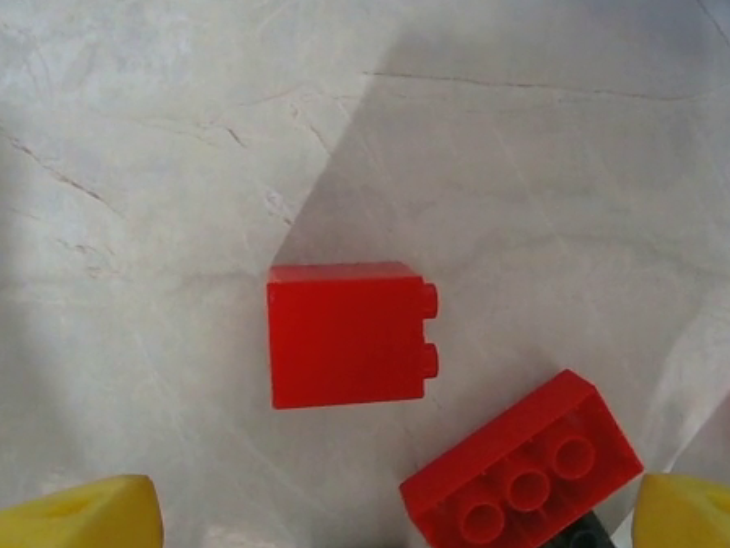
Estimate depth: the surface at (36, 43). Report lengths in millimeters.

168 millimeters from the camera.

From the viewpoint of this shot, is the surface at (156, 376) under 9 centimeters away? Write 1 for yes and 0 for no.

0

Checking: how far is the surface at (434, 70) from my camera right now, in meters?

Estimated at 0.182 meters.

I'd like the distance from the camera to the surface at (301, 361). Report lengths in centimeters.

Roughly 15.7 centimeters from the viewpoint.

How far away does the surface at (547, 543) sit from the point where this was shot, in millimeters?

186 millimeters from the camera.

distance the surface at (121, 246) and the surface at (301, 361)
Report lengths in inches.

~2.5 inches

